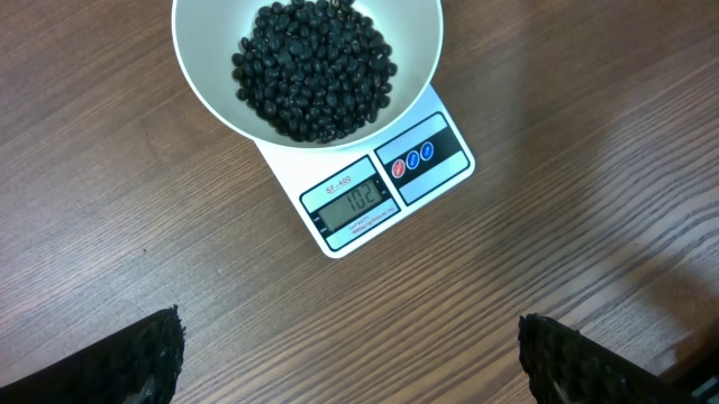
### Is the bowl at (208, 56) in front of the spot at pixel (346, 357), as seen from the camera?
Yep

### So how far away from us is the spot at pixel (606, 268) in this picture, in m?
0.336 meters from the camera.

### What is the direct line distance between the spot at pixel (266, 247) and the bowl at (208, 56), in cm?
Estimated: 15.6 centimeters.

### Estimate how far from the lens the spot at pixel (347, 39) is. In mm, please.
Depth: 279 millimeters.

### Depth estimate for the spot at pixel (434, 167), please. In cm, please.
About 31.1 centimeters.

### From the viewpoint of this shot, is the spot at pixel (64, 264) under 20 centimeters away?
Nope

